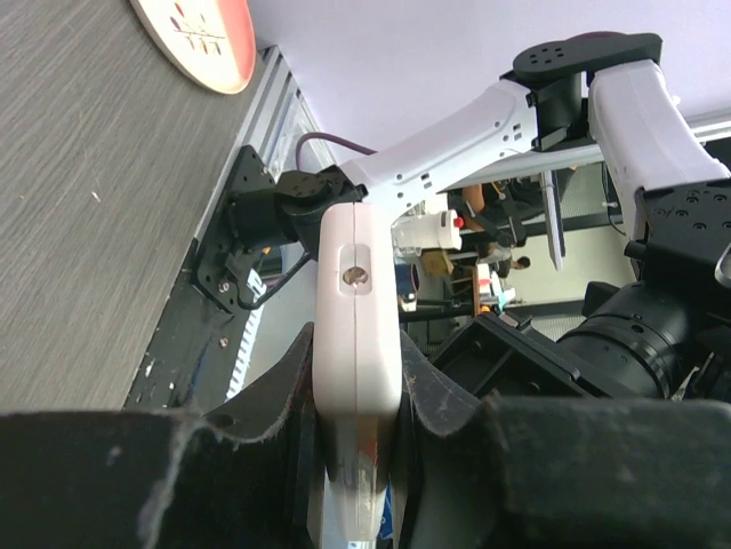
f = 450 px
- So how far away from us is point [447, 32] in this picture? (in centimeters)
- roughly 61.0 cm
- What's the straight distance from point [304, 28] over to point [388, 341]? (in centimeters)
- roughly 64.8 cm
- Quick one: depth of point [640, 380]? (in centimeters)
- roughly 20.4 cm
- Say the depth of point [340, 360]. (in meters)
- roughly 0.082 m
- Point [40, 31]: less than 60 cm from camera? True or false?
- true
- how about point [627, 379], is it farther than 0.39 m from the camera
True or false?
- false
